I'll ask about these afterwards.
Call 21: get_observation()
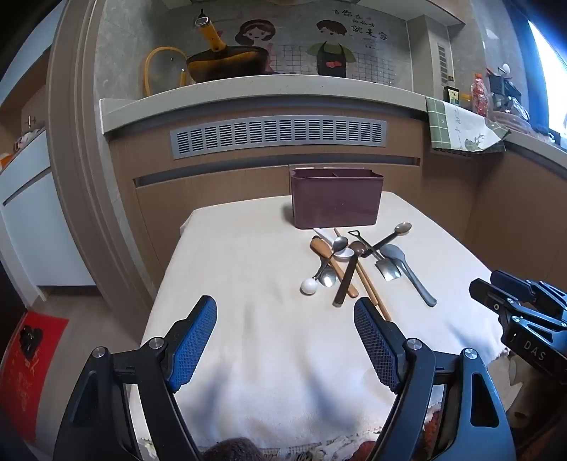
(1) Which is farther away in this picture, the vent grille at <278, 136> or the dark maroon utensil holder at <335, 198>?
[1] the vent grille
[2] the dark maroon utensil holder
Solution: [1]
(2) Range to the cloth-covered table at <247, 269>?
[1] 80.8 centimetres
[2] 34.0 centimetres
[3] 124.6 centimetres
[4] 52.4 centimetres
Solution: [2]
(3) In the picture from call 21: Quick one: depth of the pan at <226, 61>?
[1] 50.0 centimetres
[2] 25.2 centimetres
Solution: [1]
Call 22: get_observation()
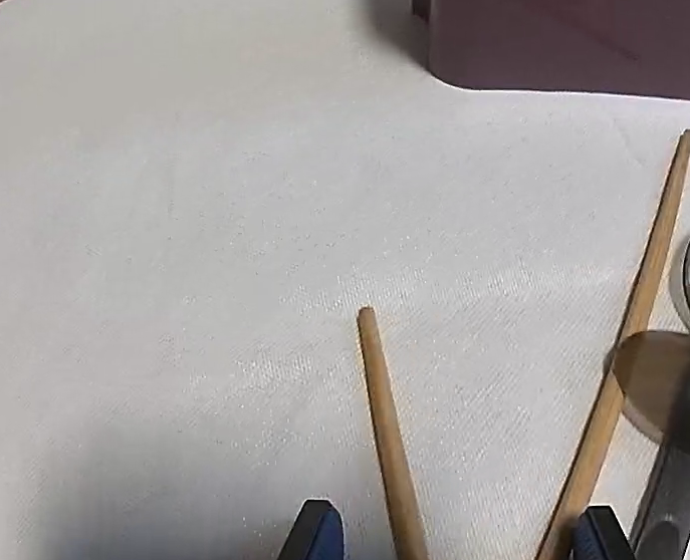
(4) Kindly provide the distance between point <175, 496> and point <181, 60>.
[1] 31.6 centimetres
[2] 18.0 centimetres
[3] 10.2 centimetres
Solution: [2]
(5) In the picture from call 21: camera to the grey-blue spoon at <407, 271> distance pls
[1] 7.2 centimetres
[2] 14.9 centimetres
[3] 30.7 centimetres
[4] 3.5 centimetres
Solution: [3]
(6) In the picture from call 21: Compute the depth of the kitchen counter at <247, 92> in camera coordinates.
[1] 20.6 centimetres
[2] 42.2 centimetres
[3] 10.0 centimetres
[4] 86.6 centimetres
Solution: [2]
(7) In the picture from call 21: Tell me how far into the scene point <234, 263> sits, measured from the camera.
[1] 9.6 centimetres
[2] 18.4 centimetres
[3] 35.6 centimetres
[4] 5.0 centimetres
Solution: [3]
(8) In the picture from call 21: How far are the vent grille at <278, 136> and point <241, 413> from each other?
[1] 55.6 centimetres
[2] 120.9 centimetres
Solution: [1]
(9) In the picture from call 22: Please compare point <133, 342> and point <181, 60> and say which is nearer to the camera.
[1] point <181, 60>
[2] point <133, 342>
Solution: [2]
